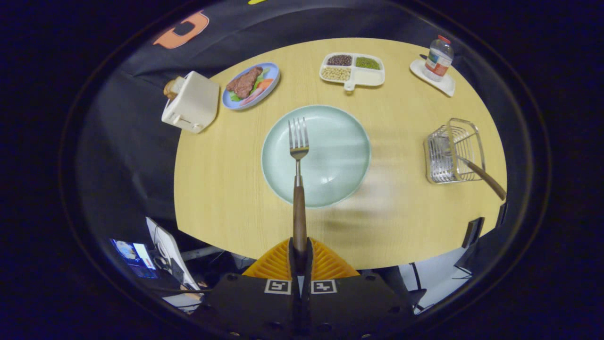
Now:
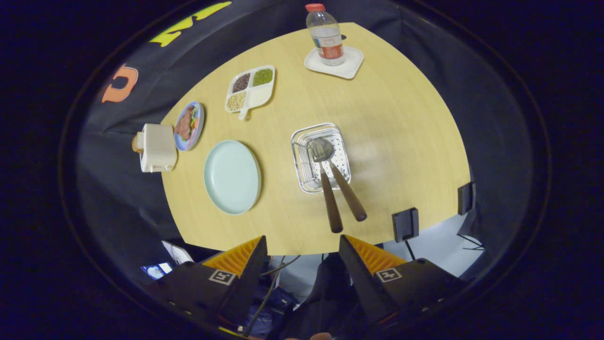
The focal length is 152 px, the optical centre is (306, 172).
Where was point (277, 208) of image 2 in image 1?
[373, 205]
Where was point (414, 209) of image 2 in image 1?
[482, 219]
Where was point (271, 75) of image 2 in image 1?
[378, 65]
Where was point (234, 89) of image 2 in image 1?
[330, 63]
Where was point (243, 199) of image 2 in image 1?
[322, 185]
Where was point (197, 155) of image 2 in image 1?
[252, 118]
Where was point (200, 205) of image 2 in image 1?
[230, 184]
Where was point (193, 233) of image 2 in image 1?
[198, 218]
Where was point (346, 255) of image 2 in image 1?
on the gripper
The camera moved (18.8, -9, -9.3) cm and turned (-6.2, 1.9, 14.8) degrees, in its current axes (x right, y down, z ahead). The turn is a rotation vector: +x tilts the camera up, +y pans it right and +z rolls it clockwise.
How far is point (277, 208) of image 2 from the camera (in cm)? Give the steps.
In image 1: (373, 205)
Lens distortion: too large to triangulate
Depth ≈ 34.4 cm
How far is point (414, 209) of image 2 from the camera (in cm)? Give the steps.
In image 1: (482, 219)
Lens distortion: too large to triangulate
Depth ≈ 24.4 cm
